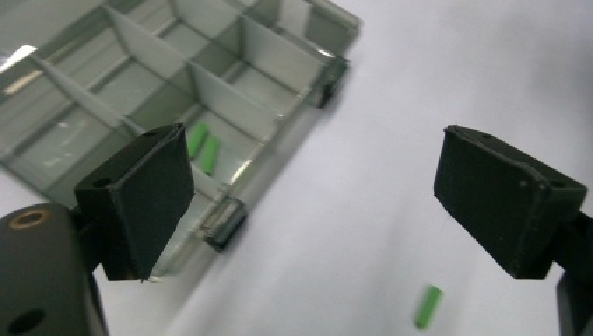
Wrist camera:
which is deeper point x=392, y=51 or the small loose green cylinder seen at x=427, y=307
point x=392, y=51

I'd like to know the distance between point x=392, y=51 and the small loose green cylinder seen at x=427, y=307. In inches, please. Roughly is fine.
Best guess: 8 inches.

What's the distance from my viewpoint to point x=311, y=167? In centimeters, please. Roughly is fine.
About 20 centimeters.

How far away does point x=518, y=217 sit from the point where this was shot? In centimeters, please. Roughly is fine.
It's 7 centimeters away.

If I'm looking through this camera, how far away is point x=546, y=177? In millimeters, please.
It's 62 millimeters away.

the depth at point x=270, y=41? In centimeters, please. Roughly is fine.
I'd estimate 19 centimeters.

